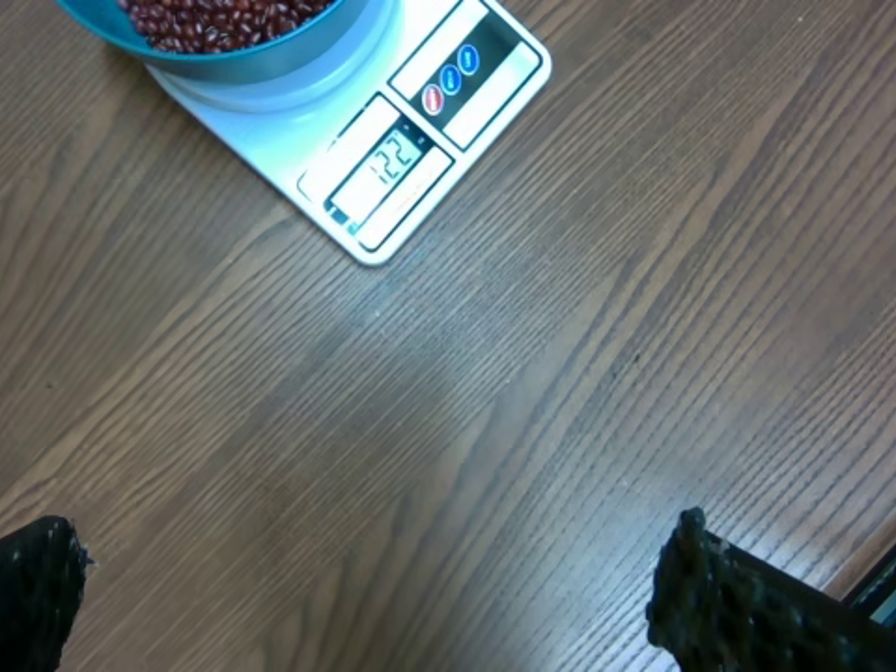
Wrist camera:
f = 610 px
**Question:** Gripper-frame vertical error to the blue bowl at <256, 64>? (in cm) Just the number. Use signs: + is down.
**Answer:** -6

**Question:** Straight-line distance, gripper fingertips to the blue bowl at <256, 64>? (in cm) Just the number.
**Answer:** 23

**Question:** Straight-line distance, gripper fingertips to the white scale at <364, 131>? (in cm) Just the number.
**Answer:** 27

